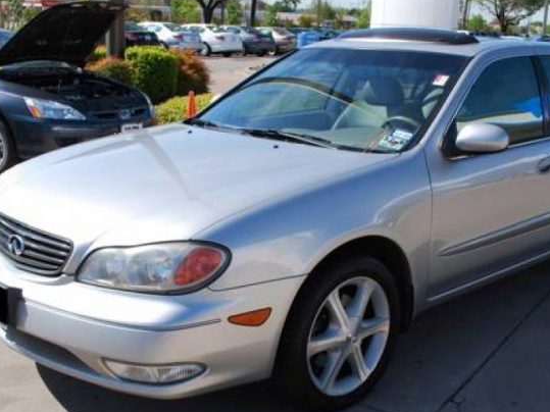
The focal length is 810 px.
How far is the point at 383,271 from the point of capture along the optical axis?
355 centimetres

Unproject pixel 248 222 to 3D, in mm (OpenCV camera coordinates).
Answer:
(-101, 65, 3097)

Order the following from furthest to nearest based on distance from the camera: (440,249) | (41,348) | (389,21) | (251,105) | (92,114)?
(389,21)
(92,114)
(251,105)
(440,249)
(41,348)

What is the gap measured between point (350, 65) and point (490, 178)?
1.01m

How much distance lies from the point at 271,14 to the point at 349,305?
7869cm

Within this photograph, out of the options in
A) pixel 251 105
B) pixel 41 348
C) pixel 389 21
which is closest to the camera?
pixel 41 348

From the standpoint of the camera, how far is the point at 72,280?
310 centimetres

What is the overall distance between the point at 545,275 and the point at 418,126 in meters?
2.08

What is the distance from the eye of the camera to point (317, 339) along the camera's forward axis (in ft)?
11.1

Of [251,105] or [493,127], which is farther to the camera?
[251,105]

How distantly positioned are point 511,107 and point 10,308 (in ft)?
9.16

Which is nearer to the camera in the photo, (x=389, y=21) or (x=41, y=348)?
(x=41, y=348)

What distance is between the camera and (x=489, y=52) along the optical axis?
4.36 m

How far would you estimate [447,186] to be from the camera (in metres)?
3.85

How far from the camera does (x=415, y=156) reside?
12.4 ft

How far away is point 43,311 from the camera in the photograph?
3.11 meters

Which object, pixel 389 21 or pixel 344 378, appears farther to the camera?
pixel 389 21

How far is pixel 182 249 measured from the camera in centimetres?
298

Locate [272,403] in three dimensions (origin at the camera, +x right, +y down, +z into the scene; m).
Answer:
(-0.01, 0.89, 3.62)

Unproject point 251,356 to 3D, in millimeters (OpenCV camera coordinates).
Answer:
(-91, 581, 3104)

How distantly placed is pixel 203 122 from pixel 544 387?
7.54 feet

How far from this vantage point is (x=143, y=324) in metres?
2.89

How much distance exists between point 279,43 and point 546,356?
40.1 meters
